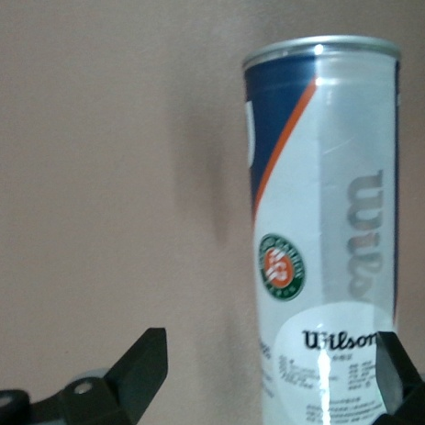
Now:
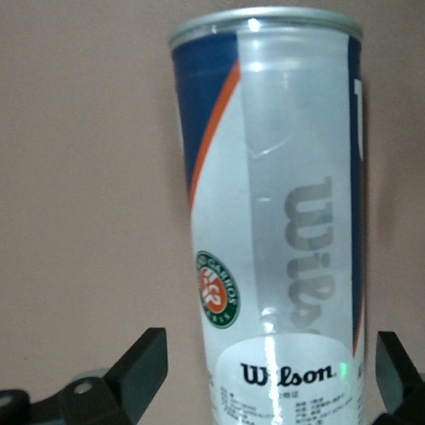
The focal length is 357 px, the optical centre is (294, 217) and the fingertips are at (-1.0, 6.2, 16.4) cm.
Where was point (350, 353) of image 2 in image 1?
[391, 322]
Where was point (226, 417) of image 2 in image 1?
[283, 384]
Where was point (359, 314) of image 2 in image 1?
[398, 288]
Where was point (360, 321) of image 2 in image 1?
[398, 295]
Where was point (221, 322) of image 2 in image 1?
[285, 295]
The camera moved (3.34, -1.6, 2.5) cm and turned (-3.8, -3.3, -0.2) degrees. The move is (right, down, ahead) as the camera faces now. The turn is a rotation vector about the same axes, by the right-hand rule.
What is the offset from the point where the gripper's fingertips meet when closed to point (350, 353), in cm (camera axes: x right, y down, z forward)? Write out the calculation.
Same point in image 1: (391, 322)
Lens distortion: small
Corrected for the turn = (391, 322) rotated by (3.8, 3.3, 0.2) degrees = (411, 299)
Shift in x = 411 - 350 = 61 px
Pixels from centre = 411 - 294 = 117 px
Depth = (focal length * move right - pixels from centre * move ahead) / shift = (357 * 3.34 - 117 * 2.5) / 61 = (1192.38 - 292.5) / 61 = 899.88 / 61 = 14.8 cm
Right of the camera = (x - centre x) * depth / focal length = (350 - 294) * 14.8 / 357 = 2.3 cm
Down from the camera = (y - centre y) * depth / focal length = (353 - 217) * 14.8 / 357 = 5.6 cm
Offset = (right, down, depth) - fingertips = (2.3, 5.6, 14.8) - (-1.0, 6.2, 16.4) = (3.3, -0.6, -1.6) cm
Would closing now pinch that exact spot? maybe
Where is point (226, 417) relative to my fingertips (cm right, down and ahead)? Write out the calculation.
Same point in image 1: (283, 384)
Lens distortion: small
Corrected for the turn = (283, 384) rotated by (3.8, 3.3, 0.2) degrees = (303, 356)
Shift in x = 303 - 226 = 77 px
Pixels from centre = 303 - 294 = 9 px
Depth = (focal length * move right - pixels from centre * move ahead) / shift = (357 * 3.34 - 9 * 2.5) / 77 = (1192.38 - 22.5) / 77 = 1169.88 / 77 = 15.2 cm
Right of the camera = (x - centre x) * depth / focal length = (226 - 294) * 15.2 / 357 = -2.9 cm
Down from the camera = (y - centre y) * depth / focal length = (417 - 217) * 15.2 / 357 = 8.5 cm
Offset = (right, down, depth) - fingertips = (-2.9, 8.5, 15.2) - (-1.0, 6.2, 16.4) = (-1.9, 2.3, -1.2) cm
Would closing now pinch that exact spot? no
